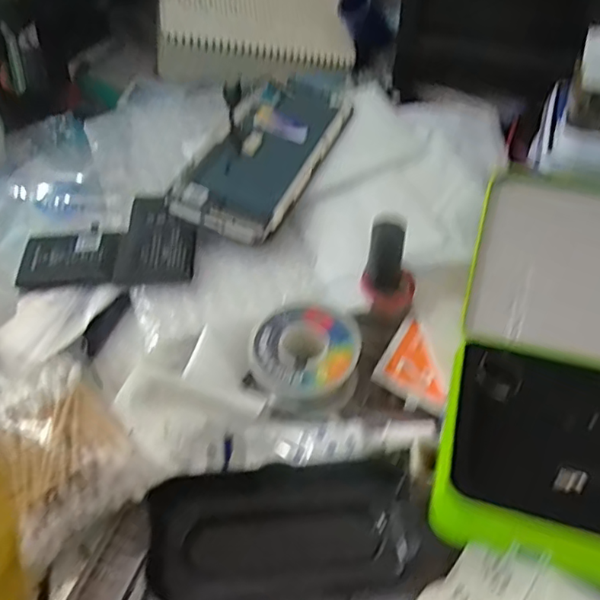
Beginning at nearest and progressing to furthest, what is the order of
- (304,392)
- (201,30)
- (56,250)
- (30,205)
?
(304,392), (56,250), (30,205), (201,30)

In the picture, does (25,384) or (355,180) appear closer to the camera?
(25,384)

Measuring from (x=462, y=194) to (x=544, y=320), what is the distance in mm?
94

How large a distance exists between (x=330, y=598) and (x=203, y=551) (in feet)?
0.183

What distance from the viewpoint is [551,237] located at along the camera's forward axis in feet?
1.022

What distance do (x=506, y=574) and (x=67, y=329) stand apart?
0.234 meters

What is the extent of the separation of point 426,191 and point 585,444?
17.1 cm

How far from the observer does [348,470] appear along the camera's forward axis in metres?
0.264

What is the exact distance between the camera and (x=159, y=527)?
0.781ft

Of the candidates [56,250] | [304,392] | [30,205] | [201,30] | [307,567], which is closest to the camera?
[307,567]

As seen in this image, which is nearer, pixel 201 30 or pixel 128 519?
pixel 128 519

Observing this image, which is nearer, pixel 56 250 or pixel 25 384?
pixel 25 384

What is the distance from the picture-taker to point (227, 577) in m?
0.240

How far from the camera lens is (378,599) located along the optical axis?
0.236m

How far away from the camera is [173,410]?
0.272 meters

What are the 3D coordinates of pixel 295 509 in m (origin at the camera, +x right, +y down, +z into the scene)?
(-0.002, 0.092, 0.255)

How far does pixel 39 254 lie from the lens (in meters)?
0.319

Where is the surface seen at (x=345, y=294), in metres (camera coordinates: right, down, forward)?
(0.024, -0.003, 0.305)

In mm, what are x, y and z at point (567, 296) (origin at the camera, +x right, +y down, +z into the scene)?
(140, -2, 303)

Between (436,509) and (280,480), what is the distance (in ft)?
0.233

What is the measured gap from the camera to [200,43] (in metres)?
0.392

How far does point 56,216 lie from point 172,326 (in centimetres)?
11.1

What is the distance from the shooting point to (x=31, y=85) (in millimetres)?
402
